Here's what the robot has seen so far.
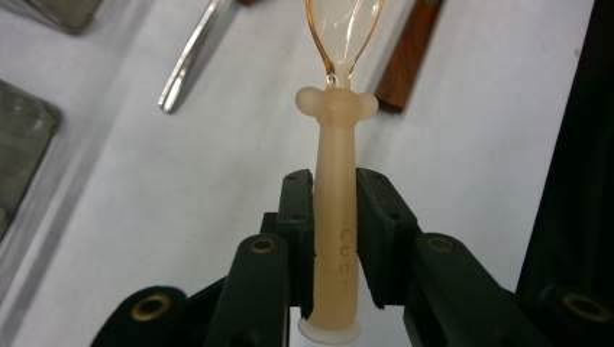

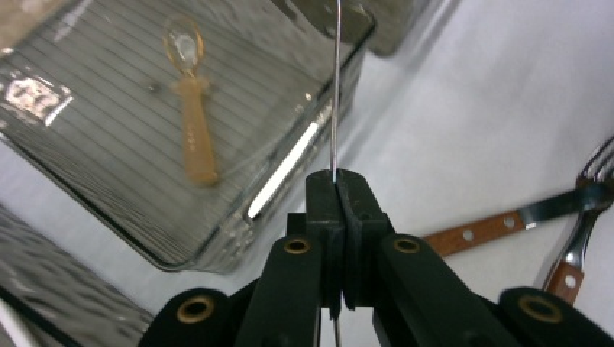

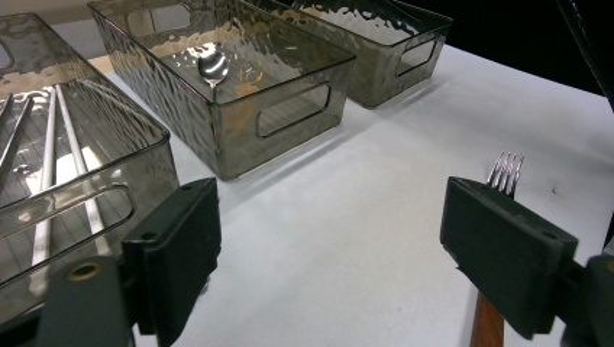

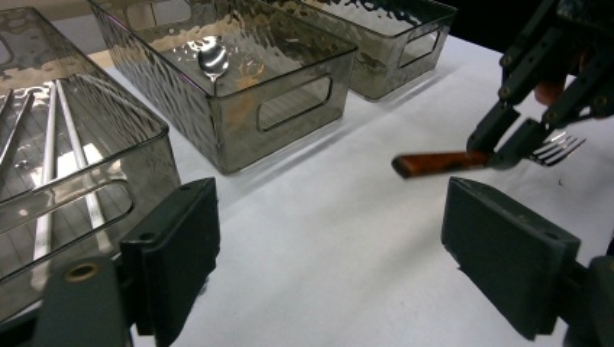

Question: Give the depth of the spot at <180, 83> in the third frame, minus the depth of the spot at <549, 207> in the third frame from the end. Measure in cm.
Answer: 4.1 centimetres

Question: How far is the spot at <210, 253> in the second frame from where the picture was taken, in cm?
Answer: 13.1 centimetres

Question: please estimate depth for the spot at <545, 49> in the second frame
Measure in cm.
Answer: 24.5 centimetres

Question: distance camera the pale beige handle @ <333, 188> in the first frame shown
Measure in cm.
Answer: 8.4 centimetres

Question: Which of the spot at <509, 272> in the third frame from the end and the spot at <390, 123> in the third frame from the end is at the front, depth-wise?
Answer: The spot at <509, 272> in the third frame from the end

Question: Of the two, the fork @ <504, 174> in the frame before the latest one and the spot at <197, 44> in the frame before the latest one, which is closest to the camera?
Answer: The fork @ <504, 174> in the frame before the latest one

